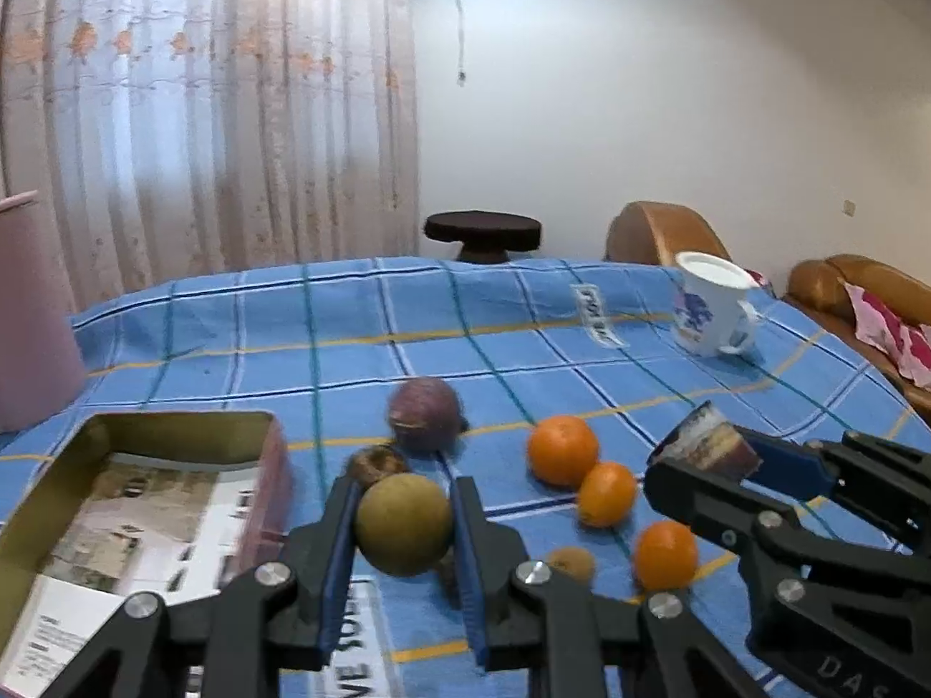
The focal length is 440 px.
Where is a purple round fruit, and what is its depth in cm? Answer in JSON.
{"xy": [424, 412], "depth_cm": 26.9}
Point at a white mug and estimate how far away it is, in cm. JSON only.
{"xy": [710, 305], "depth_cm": 37.8}
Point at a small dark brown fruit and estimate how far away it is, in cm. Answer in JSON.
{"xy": [378, 462], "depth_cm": 25.2}
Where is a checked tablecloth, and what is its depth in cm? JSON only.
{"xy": [287, 349], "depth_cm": 41.8}
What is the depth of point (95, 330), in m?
0.422
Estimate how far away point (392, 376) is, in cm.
37.6
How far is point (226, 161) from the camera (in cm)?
121.7
